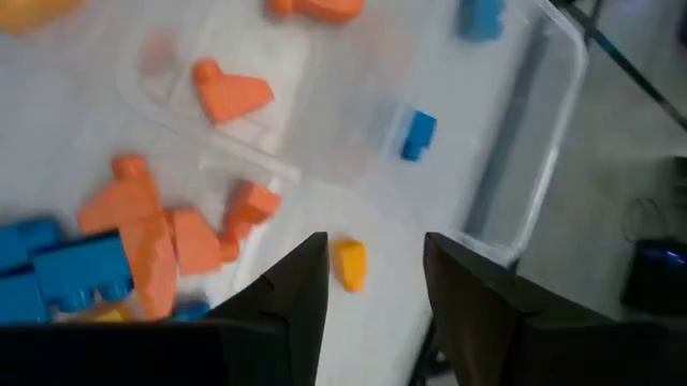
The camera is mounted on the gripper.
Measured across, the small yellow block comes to 3.7 cm.
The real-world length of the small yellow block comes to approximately 6.1 cm.
